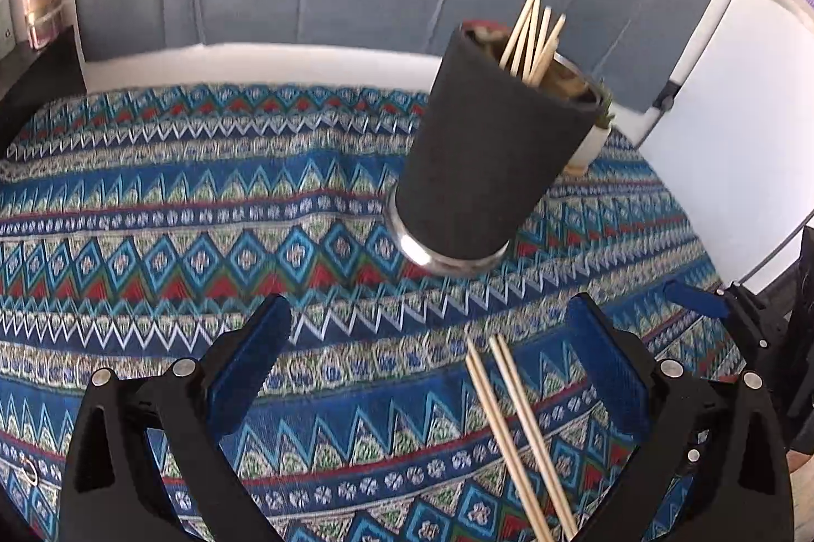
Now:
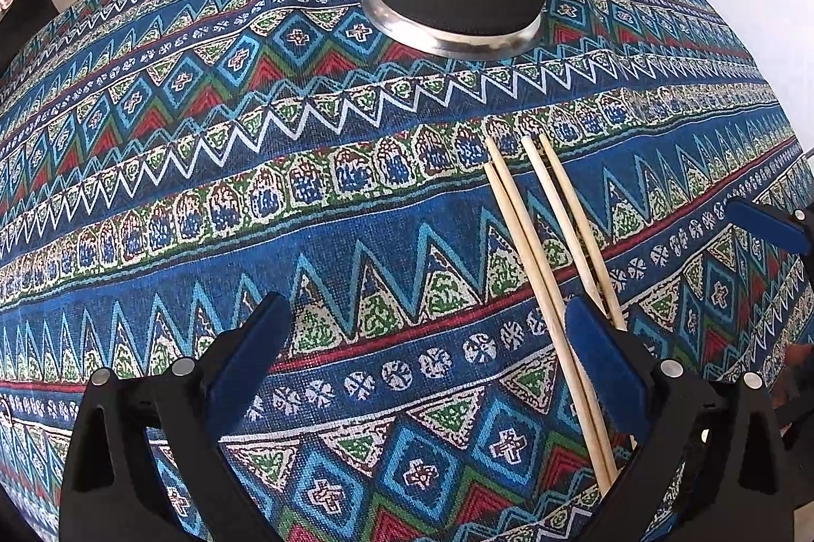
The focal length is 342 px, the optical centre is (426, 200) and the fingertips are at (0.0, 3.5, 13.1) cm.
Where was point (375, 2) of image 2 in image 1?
[396, 222]
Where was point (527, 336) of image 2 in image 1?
[487, 453]
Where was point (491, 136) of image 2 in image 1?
[470, 337]
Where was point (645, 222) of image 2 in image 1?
[565, 385]
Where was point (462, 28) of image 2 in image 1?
[456, 255]
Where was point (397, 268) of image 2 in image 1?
[414, 417]
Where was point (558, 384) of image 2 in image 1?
[507, 479]
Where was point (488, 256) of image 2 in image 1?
[465, 410]
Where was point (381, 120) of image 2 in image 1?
[403, 325]
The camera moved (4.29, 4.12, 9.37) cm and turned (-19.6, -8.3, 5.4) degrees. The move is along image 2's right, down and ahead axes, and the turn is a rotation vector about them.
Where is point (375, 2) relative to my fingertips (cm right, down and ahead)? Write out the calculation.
In image 1: (396, 222)
Lens distortion: too large to triangulate
Depth ≈ 17.4 cm
Right of the camera ≈ -3.0 cm
Down from the camera ≈ -11.6 cm
Offset = (right, down, depth) − fingertips = (-3.0, -11.6, 17.4) − (0.0, 3.5, 13.1) = (-3.0, -15.1, 4.3) cm
Between the fingers? no
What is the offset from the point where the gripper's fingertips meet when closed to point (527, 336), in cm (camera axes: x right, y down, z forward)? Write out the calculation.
In image 1: (487, 453)
Lens distortion: too large to triangulate
Depth ≈ 12.1 cm
Right of the camera ≈ 3.9 cm
Down from the camera ≈ 5.2 cm
Offset = (right, down, depth) − fingertips = (3.9, 5.2, 12.1) − (0.0, 3.5, 13.1) = (3.9, 1.7, -1.0) cm
Between the fingers? maybe
